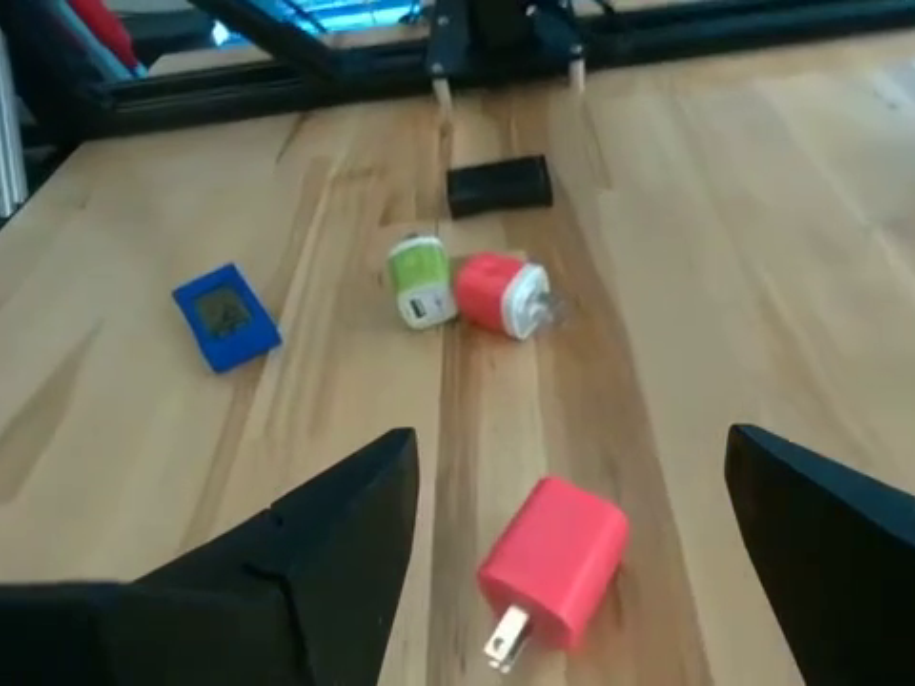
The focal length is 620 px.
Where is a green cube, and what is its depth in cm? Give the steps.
Pixel: (416, 282)
Endpoints: (412, 237), (432, 325)
Apparent size = √((432 − 412)² + (325 − 237)²) = 90 px
Actual size ≈ 4.4 cm
Depth = focal length × actual size / apparent size = 620 × 4.4 / 90 = 30.3 cm
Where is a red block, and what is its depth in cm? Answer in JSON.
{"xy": [500, 294], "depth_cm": 27.4}
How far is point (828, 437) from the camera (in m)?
0.235
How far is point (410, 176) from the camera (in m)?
0.404
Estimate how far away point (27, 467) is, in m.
0.267
